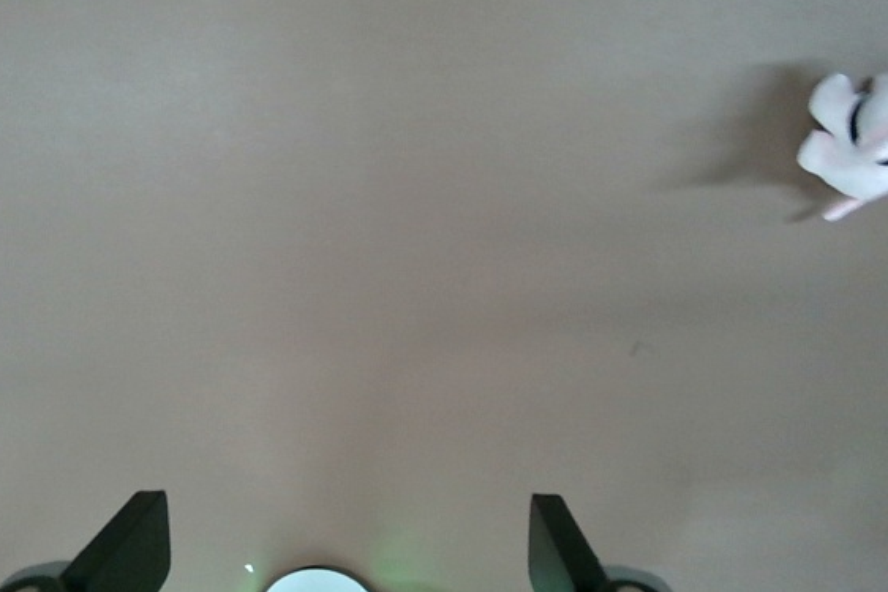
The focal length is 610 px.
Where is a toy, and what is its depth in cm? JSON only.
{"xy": [847, 153], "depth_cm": 56.9}
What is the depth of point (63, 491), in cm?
71.9
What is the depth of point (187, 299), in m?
0.660
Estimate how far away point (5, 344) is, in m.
0.673
